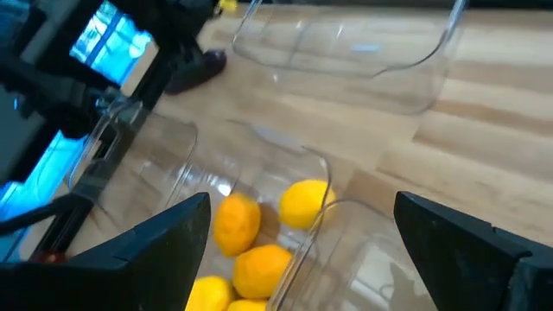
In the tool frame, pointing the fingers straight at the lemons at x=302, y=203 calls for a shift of 0.012 meters right and 0.100 meters down.
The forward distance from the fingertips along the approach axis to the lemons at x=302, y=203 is 0.174 meters.
